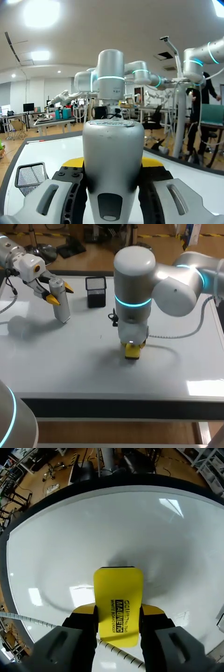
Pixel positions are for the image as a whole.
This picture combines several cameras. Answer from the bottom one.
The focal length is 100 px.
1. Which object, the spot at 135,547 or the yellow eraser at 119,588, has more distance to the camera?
the spot at 135,547
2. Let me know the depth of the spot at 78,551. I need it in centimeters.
14.3 centimeters
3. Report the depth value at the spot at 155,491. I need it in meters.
0.129 meters
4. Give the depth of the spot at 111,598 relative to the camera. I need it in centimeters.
8.5 centimeters
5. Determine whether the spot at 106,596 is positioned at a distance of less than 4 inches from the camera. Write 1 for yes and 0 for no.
1
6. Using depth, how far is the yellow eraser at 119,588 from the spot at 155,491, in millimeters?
166 millimeters
